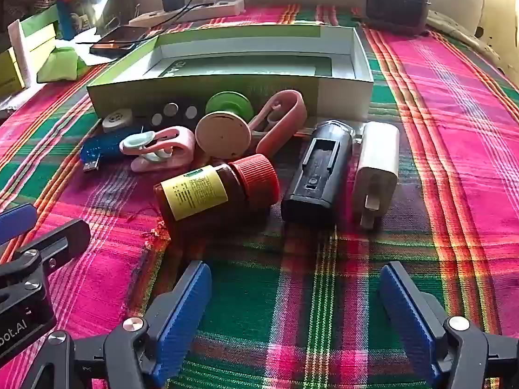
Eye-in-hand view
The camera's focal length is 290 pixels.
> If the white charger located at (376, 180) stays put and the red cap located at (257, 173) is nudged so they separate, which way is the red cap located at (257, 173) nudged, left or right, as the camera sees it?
left
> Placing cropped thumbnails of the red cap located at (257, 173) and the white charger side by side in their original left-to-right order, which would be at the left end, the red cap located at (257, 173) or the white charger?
the red cap
